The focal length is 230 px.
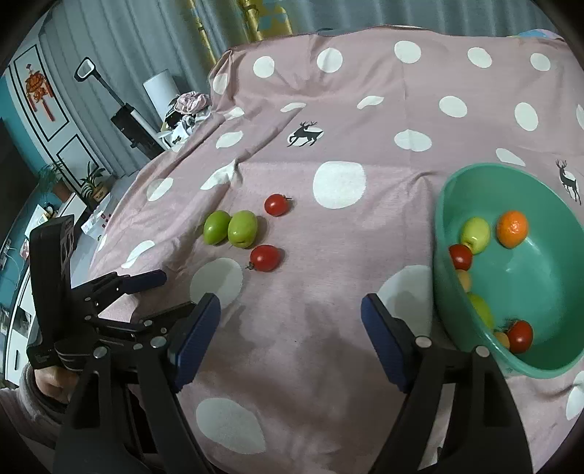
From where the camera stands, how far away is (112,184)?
1.727m

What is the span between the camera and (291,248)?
0.249 meters

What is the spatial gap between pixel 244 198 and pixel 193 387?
256 millimetres

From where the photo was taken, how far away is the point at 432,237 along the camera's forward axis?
0.578 feet

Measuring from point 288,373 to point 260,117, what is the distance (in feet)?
1.799

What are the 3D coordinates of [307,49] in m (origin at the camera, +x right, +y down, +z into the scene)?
(0.035, -0.488, 0.427)

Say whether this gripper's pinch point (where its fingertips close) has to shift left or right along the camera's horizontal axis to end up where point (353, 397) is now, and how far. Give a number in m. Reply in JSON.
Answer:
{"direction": "right", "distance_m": 0.042}

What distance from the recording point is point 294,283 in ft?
0.722

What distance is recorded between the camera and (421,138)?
0.318 metres

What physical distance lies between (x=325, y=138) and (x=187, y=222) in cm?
27.4

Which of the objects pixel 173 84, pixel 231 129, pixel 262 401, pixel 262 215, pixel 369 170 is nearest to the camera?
pixel 262 401

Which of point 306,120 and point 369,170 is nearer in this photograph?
point 369,170

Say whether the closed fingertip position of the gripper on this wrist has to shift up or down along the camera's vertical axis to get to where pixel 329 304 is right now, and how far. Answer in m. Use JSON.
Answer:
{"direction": "down", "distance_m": 0.024}

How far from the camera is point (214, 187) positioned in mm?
311

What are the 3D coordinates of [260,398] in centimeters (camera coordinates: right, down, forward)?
(-2.5, 12.0, 13.4)

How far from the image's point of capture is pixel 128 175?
1.707m

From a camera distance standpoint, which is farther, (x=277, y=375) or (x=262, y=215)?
(x=262, y=215)

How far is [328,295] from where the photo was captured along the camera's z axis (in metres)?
0.201

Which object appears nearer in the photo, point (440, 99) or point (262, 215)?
point (262, 215)

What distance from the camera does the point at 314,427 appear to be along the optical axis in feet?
0.373

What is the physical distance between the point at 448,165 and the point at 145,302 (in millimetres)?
450

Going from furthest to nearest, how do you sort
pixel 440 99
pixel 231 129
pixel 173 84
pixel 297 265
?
pixel 173 84, pixel 231 129, pixel 440 99, pixel 297 265

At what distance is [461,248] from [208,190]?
33.1cm

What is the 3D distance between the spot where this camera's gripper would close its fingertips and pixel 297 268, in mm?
101

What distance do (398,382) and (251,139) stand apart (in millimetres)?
471

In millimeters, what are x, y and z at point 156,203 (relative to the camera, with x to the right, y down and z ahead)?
(-275, -69, 387)

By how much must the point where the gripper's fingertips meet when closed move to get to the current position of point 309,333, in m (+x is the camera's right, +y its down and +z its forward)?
(0.013, 0.047, 0.054)
